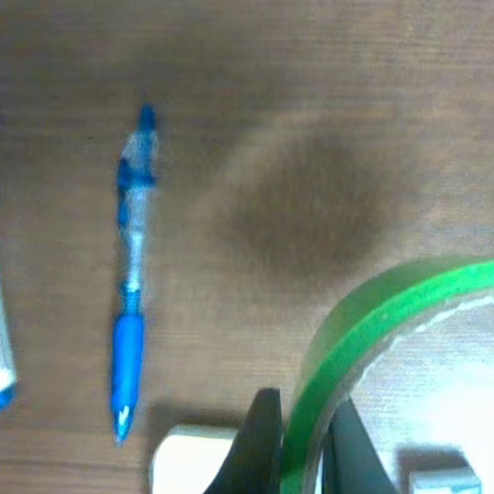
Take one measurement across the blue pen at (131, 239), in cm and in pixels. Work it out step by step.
Actual size ≈ 14.6 cm
Endpoints: (116, 439), (141, 109)
Size in the image = sqrt((141 - 116)^2 + (439 - 109)^2) = 331 px
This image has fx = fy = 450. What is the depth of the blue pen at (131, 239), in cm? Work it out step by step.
Distance = focal length * actual size / size in the image = 450 * 14.6 / 331 = 19.8 cm
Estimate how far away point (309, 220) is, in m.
0.198
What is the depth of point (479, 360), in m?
0.202
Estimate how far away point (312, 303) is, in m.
0.200
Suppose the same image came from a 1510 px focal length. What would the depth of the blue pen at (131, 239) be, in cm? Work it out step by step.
Distance = focal length * actual size / size in the image = 1510 * 14.6 / 331 = 66.6 cm
